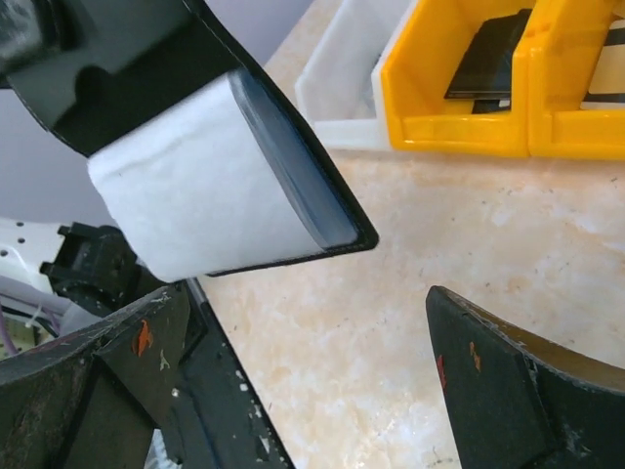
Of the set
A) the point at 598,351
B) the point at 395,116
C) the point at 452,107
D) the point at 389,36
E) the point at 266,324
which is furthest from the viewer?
the point at 389,36

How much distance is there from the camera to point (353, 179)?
433mm

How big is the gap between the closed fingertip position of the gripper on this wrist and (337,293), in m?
0.231

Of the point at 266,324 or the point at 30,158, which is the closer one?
the point at 266,324

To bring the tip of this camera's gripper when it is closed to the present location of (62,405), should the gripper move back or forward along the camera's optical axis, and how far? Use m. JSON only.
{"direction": "back", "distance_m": 0.074}

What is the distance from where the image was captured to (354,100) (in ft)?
1.571

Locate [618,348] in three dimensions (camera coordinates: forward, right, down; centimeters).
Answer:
(22.5, 16.6, 6.2)

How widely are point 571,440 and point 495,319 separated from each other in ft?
0.154

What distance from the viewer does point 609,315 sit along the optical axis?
0.769ft

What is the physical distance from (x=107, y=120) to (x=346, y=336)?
252 mm

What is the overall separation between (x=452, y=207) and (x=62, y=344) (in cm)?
30.0

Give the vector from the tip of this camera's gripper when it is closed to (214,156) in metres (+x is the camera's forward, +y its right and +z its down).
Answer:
(-0.001, -0.031, -0.049)

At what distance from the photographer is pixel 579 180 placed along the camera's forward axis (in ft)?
0.921

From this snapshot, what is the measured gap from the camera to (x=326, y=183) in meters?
0.151

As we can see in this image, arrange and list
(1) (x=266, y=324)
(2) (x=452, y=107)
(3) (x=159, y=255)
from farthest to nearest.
(1) (x=266, y=324)
(2) (x=452, y=107)
(3) (x=159, y=255)

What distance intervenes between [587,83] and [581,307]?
0.527ft

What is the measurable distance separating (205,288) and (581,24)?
17.50 inches

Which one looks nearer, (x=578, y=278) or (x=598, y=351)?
(x=598, y=351)

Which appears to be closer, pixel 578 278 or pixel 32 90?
pixel 32 90

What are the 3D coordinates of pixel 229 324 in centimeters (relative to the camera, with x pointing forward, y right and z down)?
(45.6, -8.9, 9.8)

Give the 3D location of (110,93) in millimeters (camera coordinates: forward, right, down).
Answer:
(147, -70, -49)

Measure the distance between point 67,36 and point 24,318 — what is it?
810 mm

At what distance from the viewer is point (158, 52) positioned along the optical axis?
13.1cm

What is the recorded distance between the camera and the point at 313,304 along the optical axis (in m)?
0.389

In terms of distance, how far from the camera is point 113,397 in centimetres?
9.4

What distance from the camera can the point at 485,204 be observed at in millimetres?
319

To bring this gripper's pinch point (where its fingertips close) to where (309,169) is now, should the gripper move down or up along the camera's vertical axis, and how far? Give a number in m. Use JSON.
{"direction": "up", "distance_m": 0.044}
